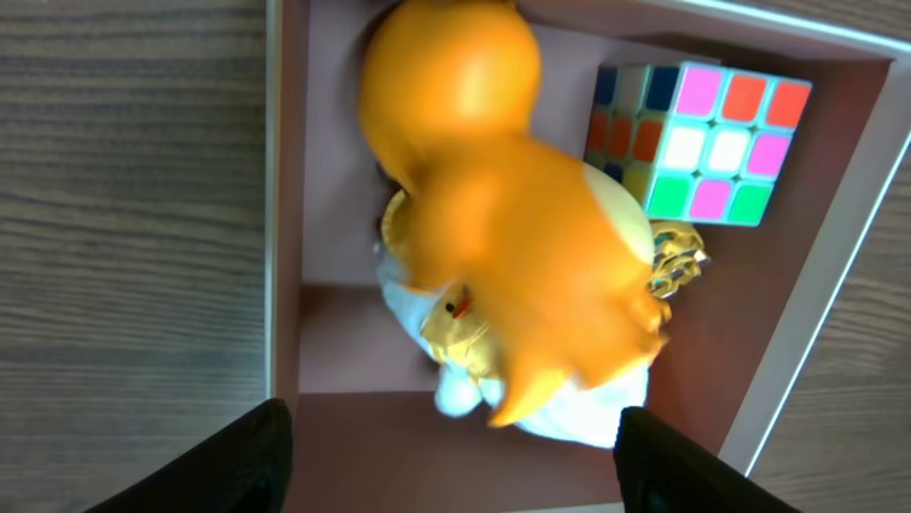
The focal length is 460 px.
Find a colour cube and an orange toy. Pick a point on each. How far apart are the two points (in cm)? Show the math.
Colour cube: pixel (693, 121), depth ~ 16.4 cm
Orange toy: pixel (530, 232), depth ~ 14.5 cm
Difference across the image ~ 7.4 cm
Depth difference = 16.4 - 14.5 = 1.9 cm
Straight-line distance = sqrt(difference across the image**2 + depth difference**2) = sqrt(7.4**2 + 1.9**2) = 7.6 cm
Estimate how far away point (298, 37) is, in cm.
15.9
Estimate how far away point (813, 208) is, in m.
0.170
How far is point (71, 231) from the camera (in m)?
0.188
